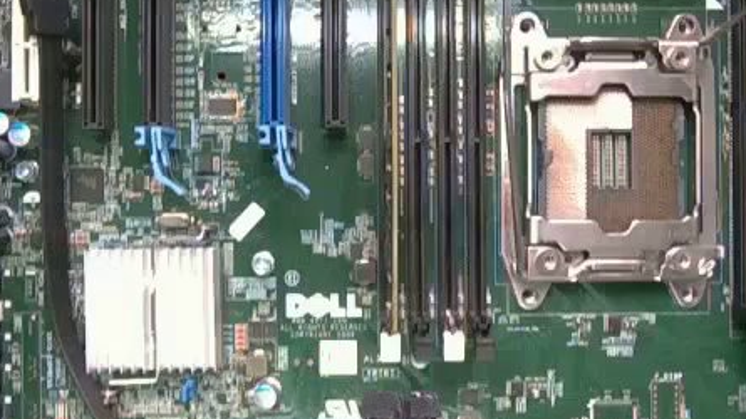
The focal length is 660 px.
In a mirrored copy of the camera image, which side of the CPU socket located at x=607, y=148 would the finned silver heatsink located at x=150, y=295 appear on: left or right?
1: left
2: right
2
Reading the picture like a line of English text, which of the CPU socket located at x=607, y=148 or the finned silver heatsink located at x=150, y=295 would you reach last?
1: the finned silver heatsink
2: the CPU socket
2
